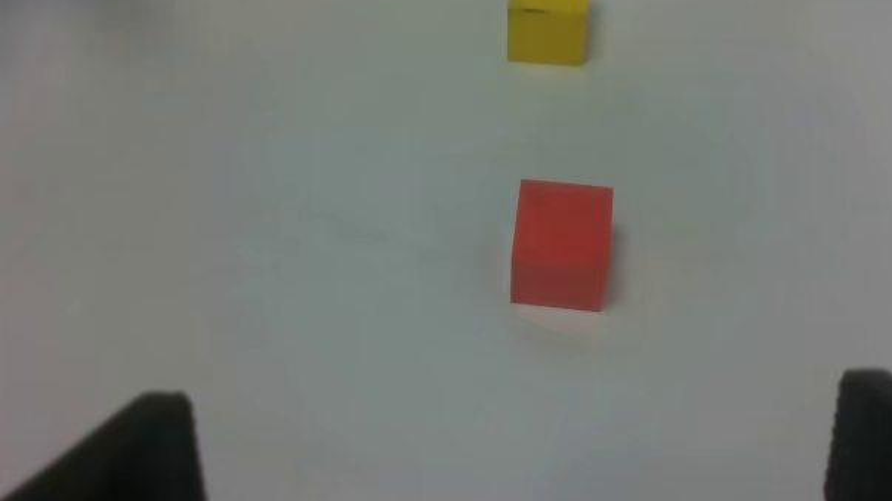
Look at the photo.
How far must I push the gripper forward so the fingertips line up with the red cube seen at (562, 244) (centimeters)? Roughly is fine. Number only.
23
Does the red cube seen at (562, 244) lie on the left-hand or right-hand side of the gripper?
right
